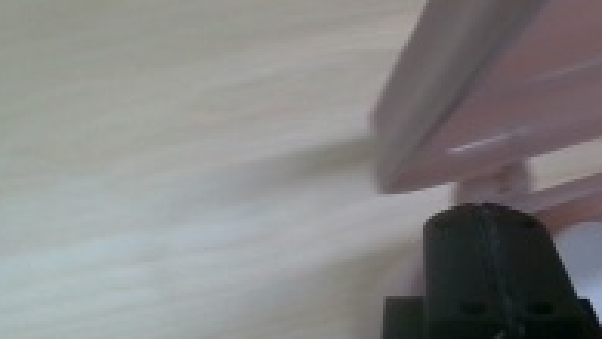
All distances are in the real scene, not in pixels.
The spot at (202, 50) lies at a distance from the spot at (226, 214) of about 0.074 m.
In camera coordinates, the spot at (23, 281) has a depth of 0.282 m.
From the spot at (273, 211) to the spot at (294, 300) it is 0.040 m.
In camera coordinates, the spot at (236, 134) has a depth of 0.302 m.
